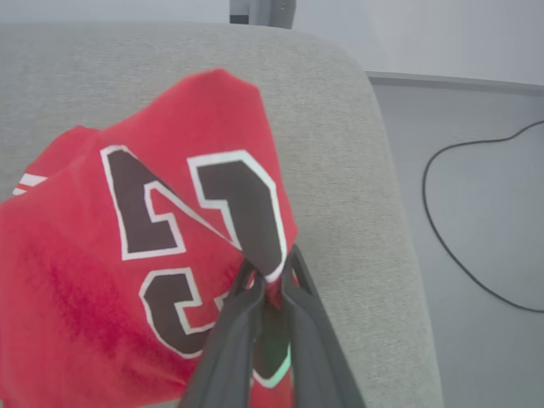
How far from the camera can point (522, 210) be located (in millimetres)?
623

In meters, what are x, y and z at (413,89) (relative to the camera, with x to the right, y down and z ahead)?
(0.358, -0.289, 0.701)

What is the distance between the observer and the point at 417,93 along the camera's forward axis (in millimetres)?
699

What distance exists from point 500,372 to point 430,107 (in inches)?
23.10

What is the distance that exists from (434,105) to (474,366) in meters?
0.580

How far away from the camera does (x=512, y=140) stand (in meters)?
0.685

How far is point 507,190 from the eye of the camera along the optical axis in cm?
63.6

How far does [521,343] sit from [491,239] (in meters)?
0.207

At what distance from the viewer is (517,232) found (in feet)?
1.987

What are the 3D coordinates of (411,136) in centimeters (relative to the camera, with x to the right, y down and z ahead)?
(33.0, -15.8, 66.1)

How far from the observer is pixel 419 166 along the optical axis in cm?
63.8

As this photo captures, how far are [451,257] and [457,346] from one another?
0.170 meters

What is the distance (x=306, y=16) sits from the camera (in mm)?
513

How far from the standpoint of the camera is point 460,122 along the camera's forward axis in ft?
2.251

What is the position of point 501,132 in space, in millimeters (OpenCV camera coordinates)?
(573, -179, 689)

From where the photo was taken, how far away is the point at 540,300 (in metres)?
0.564
